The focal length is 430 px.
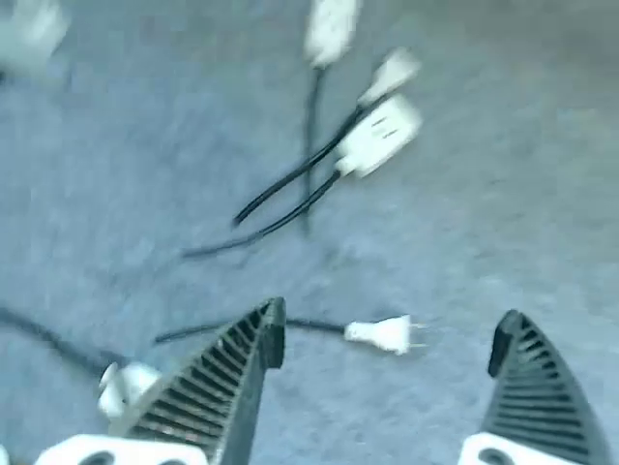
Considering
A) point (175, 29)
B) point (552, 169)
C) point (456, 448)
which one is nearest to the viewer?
point (456, 448)

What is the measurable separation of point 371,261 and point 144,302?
0.530 ft

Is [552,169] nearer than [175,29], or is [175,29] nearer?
[552,169]

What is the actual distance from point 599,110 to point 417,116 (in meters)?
0.14

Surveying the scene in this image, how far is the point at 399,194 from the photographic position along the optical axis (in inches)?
12.61

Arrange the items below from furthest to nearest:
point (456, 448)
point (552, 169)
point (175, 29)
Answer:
point (175, 29) > point (552, 169) > point (456, 448)

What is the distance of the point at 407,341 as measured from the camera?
0.966 ft

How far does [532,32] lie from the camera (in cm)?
35.0

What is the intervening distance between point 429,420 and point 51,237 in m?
0.29

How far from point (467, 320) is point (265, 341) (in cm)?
22.3

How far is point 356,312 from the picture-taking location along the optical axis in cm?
30.0

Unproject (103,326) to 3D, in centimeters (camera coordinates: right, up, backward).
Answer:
(-15.0, -6.4, -30.1)

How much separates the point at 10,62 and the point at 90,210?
0.497ft

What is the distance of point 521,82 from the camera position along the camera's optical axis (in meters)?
0.34

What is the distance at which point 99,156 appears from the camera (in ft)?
1.09

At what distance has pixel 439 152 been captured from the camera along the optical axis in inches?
12.89

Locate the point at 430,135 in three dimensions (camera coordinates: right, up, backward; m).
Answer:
(0.082, 0.074, -0.331)

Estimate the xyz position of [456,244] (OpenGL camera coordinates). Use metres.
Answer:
(0.095, -0.008, -0.310)

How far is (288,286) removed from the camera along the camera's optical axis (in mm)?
306

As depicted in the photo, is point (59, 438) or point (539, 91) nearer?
point (59, 438)

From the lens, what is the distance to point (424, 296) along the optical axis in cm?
30.2

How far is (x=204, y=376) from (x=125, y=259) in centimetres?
24.8

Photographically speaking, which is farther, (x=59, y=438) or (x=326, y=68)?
(x=326, y=68)
